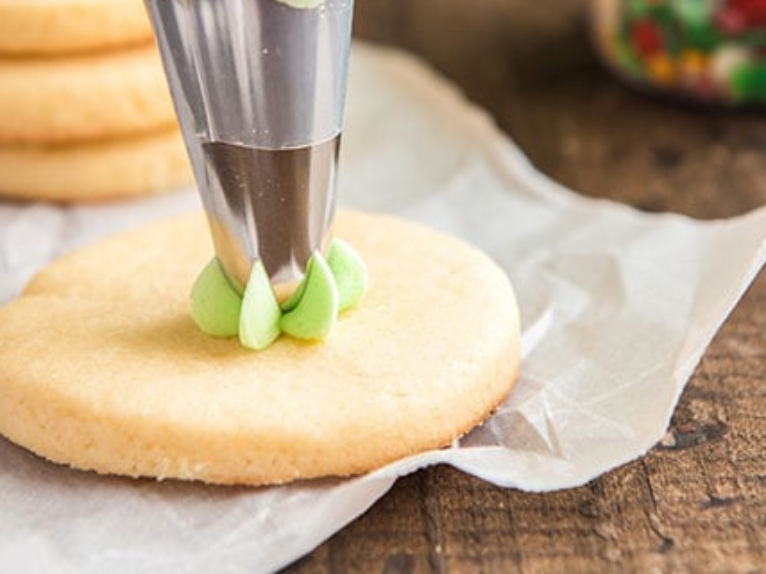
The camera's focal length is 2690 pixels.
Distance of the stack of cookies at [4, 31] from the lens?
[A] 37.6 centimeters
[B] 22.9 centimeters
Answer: [A] 37.6 centimeters
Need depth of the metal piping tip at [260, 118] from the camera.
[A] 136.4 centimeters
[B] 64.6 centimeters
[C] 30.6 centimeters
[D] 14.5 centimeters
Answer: [C] 30.6 centimeters
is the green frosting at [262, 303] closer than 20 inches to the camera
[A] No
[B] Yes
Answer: [B] Yes
